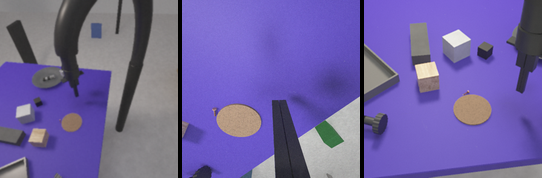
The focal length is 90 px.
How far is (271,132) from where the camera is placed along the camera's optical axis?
0.212m

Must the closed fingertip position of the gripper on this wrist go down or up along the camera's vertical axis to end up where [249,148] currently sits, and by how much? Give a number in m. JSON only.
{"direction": "down", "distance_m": 0.141}

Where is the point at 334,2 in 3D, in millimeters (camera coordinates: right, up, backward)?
(81, 111, -113)

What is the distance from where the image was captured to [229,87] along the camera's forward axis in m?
0.157

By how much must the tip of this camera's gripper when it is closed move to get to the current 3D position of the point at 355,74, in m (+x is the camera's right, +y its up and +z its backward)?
(0.141, 0.044, -0.044)

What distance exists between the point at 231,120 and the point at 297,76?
159 millimetres

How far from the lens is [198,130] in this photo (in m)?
0.198

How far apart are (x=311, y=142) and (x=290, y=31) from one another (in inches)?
80.87

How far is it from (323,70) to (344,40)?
49mm

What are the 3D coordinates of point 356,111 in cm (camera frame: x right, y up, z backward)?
(135.2, -36.0, -139.8)

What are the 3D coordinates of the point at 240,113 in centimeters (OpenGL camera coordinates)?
(-6.1, -4.9, -17.8)

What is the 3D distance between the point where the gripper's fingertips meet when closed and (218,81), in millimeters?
110

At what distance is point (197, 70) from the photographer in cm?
14.2

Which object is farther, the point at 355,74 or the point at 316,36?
the point at 355,74

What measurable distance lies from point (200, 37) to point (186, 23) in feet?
0.066

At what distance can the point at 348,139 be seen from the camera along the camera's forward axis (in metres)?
1.702

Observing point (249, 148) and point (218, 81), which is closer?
point (218, 81)

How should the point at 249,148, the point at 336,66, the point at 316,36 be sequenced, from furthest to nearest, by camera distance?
the point at 249,148 → the point at 336,66 → the point at 316,36

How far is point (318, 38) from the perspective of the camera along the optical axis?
130 mm

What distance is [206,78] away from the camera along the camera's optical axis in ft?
0.487

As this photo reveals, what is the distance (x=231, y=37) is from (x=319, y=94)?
0.586 ft

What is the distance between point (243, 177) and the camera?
1.439 meters

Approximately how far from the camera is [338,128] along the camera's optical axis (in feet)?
5.099

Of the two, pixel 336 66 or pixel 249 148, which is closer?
pixel 336 66

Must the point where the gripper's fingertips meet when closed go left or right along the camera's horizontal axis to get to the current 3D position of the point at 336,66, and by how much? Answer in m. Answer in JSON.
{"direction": "right", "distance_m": 0.101}

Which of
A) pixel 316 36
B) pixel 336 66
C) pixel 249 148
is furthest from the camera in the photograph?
pixel 249 148

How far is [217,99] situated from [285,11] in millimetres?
178
